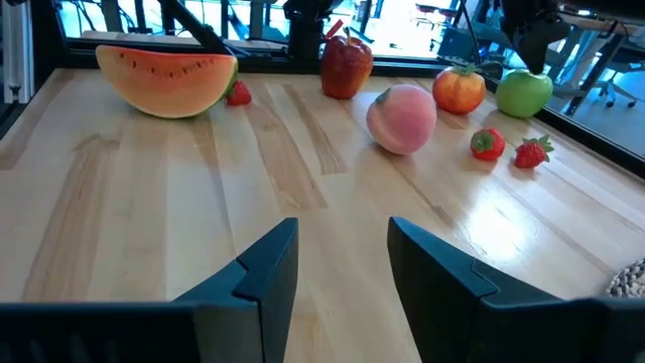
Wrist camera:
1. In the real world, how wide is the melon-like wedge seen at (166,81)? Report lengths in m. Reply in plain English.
To grasp the melon-like wedge seen at (166,81), the gripper must open about 0.068 metres.
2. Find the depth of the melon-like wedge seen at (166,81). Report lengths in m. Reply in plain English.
Along the camera's viewing axis, the melon-like wedge seen at (166,81) is 0.351 metres out.
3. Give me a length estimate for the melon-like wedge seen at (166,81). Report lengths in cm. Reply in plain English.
The longest visible dimension of the melon-like wedge seen at (166,81) is 13.2 centimetres.
